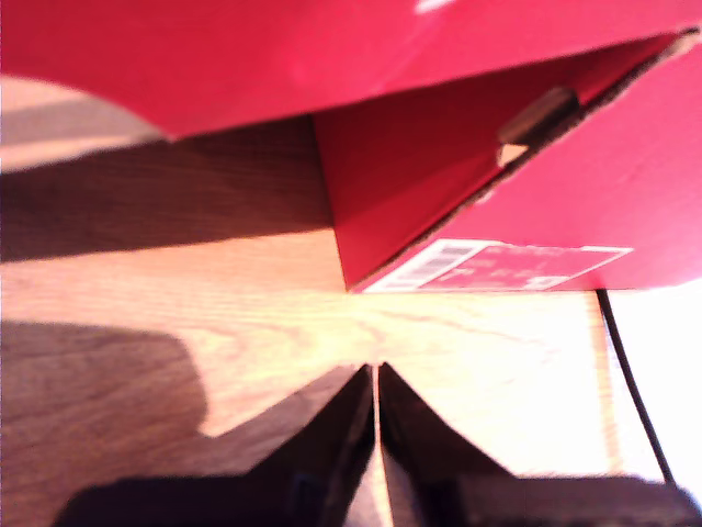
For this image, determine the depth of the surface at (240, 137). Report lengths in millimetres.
165 mm
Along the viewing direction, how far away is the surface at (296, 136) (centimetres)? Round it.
18 cm
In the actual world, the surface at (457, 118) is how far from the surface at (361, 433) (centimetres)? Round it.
7 cm
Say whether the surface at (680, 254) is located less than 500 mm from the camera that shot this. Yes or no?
Yes
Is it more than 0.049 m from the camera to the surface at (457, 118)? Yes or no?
Yes
